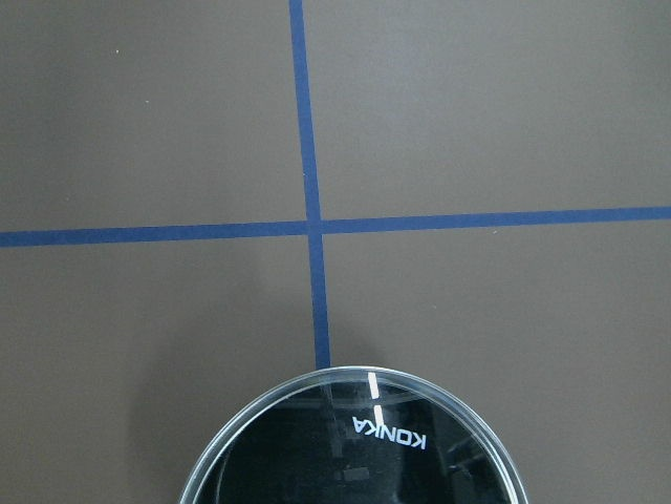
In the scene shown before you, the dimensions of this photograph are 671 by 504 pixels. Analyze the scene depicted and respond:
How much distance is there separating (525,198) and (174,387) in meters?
0.283

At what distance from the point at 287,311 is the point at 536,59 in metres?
0.279

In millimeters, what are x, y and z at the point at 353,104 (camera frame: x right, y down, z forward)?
(14, -111, 362)

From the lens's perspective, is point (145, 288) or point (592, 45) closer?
point (145, 288)

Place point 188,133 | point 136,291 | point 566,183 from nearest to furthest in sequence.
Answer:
point 136,291 → point 188,133 → point 566,183

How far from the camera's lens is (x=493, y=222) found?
360 mm

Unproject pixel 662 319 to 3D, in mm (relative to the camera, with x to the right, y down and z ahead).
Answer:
(245, 49, 363)

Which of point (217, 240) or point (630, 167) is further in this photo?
point (630, 167)

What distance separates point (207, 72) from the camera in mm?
352

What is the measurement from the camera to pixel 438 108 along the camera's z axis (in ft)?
1.212

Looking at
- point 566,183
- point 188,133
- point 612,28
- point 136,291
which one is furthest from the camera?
point 612,28

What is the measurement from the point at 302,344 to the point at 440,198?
0.477ft

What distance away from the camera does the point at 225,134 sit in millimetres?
346

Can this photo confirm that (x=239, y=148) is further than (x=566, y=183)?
No

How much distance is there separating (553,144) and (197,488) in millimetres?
338

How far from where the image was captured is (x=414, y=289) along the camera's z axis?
0.344m

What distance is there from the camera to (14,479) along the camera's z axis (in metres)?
0.294

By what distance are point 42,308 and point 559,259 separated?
0.359 m

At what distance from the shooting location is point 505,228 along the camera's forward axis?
0.360 metres

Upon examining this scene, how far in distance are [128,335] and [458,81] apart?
0.301 m

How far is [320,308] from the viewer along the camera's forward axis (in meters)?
0.334

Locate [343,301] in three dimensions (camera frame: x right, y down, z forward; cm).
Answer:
(0.5, 3.3, 33.7)

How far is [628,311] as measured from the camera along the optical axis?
0.361 metres
